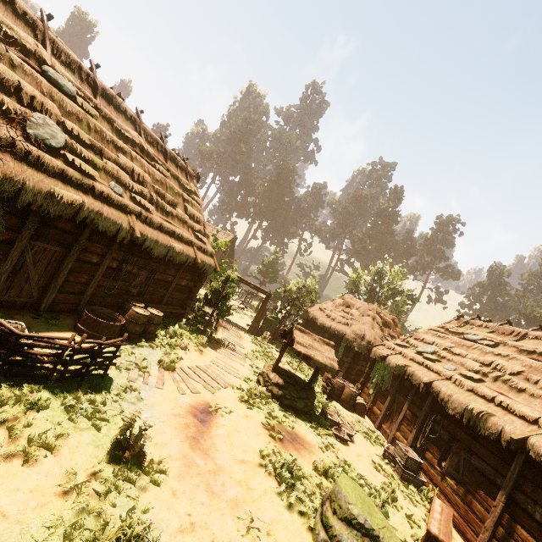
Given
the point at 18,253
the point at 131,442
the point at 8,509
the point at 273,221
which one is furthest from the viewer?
the point at 273,221

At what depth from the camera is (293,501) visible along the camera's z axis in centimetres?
562

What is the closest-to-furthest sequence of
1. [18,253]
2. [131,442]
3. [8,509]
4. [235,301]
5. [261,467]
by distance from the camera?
[8,509] → [131,442] → [261,467] → [18,253] → [235,301]

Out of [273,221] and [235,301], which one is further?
[273,221]

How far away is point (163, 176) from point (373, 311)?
53.3ft

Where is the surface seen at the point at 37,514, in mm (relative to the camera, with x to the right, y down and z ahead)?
(-2965, 3094, 3443)

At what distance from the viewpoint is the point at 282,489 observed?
5816mm

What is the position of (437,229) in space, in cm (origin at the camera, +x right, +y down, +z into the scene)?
(3610, -909, 5878)

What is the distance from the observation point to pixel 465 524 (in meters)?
8.09

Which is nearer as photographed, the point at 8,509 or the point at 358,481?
the point at 8,509

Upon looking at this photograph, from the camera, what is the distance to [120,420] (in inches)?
228

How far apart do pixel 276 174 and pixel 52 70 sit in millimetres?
57313

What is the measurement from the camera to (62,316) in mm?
8664

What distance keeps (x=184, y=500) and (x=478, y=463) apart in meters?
9.18

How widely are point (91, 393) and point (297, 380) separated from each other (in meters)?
8.36

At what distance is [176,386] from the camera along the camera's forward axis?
8234 mm

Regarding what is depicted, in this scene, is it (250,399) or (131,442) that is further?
(250,399)

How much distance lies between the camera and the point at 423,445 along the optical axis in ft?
35.4

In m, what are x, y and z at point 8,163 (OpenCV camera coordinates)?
(-5.83, -2.40, 6.01)

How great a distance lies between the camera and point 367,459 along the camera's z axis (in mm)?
9945

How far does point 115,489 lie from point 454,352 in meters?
14.6

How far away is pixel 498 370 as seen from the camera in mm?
10969

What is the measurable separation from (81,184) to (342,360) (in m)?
17.3
